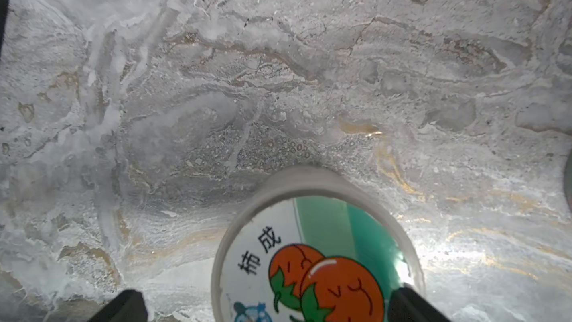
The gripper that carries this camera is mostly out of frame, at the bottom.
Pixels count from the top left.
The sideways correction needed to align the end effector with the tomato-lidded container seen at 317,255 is 0.7 inches to the right.
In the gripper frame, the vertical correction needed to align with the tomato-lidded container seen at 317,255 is 0.3 inches up.
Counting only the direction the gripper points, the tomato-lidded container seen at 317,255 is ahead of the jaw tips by 0.5 inches.
